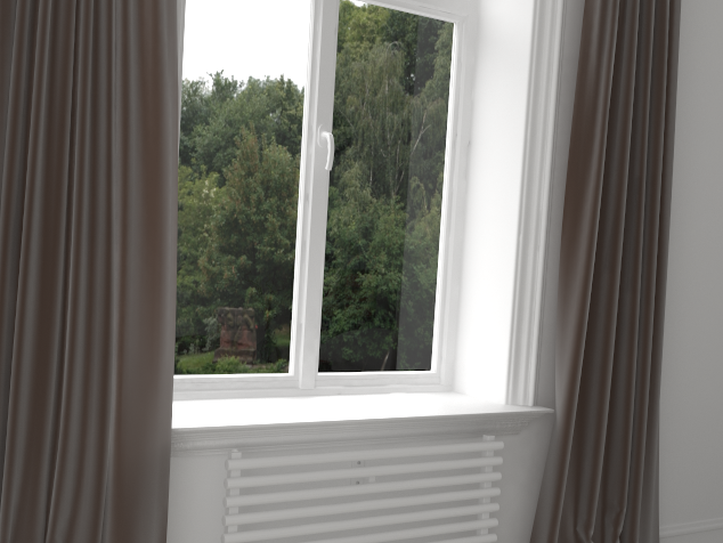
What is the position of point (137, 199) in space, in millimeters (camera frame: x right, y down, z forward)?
(-512, -164, 2381)

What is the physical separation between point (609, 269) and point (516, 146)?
1.60 ft

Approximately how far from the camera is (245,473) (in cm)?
269

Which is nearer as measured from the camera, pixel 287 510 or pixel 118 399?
pixel 118 399

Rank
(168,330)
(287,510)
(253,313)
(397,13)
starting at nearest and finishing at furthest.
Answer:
(168,330) < (287,510) < (253,313) < (397,13)

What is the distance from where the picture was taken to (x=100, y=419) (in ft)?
7.65

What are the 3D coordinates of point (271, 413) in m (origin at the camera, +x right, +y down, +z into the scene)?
(-0.24, 0.39, 2.78)

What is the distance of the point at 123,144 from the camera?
235cm

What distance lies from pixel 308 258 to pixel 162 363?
2.65 ft

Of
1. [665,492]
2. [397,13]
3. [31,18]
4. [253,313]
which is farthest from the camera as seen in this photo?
[665,492]

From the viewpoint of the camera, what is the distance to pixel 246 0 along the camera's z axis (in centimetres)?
301

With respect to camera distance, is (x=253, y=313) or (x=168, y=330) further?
(x=253, y=313)

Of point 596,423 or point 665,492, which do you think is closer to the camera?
point 596,423

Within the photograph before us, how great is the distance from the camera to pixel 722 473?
3703 millimetres

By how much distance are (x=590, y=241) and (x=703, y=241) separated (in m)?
0.72

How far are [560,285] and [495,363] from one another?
332 mm

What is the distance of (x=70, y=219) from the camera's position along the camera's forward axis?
92.0 inches

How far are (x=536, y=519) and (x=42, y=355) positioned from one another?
1.63 metres

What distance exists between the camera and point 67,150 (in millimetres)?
2294

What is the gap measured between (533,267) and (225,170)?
0.99 m

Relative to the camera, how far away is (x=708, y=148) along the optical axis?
355 cm

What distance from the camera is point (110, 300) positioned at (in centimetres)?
233

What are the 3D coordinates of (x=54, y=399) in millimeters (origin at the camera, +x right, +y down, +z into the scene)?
(-690, 291, 2328)
